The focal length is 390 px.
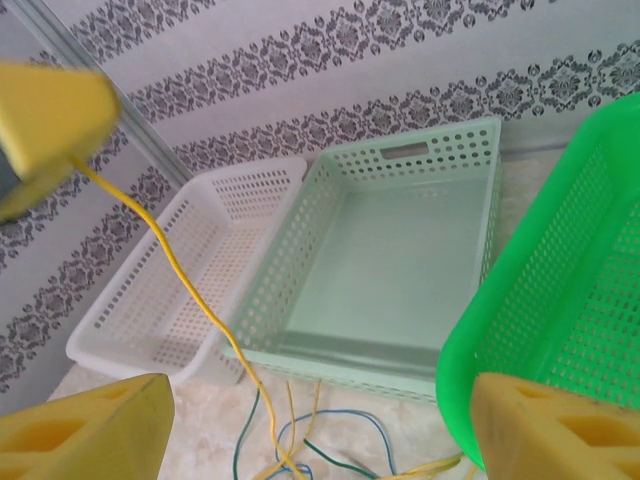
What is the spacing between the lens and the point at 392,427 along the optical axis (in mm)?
364

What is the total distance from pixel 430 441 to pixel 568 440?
31.8 cm

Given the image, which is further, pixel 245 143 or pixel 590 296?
pixel 245 143

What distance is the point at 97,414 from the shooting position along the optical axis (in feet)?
0.233

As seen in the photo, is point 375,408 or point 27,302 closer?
point 375,408

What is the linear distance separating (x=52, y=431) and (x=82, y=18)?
803 millimetres

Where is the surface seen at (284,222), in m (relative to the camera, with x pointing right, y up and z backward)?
(-0.044, 0.027, -0.490)

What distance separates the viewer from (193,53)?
0.633 metres

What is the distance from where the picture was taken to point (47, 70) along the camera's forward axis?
11.8 cm

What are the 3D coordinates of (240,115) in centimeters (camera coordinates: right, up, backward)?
(-14.3, 23.1, -70.3)

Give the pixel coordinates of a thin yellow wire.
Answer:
[190, 290]

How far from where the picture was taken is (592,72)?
44.0 centimetres

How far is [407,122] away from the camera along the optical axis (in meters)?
0.583

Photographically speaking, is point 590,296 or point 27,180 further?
point 590,296

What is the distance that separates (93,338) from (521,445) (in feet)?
1.904

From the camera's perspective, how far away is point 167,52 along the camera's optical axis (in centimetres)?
65.1

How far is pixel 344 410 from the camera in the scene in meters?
0.396

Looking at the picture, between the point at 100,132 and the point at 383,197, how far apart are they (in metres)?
0.480
